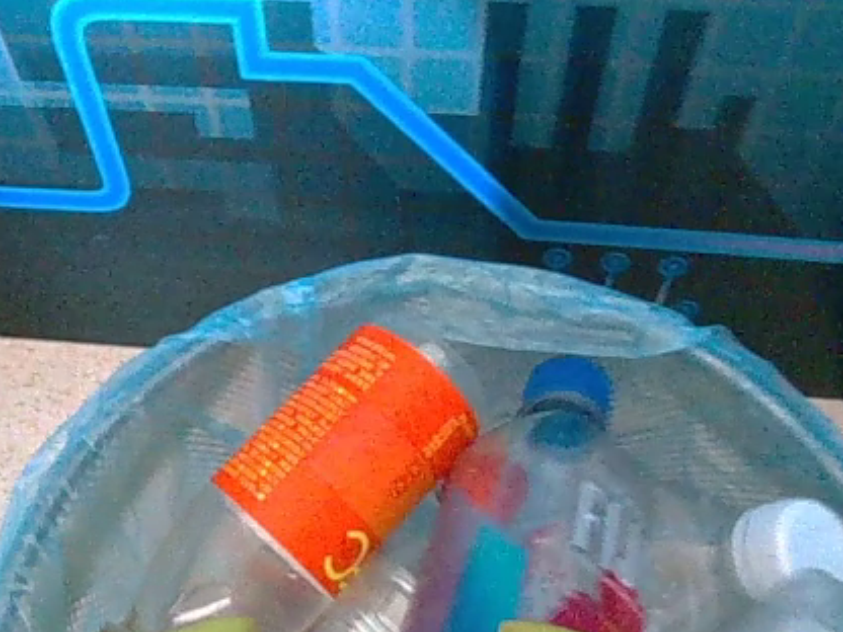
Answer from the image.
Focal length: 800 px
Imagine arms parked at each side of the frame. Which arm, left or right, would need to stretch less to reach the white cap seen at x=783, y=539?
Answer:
right
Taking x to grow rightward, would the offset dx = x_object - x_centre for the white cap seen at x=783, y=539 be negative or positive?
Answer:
positive
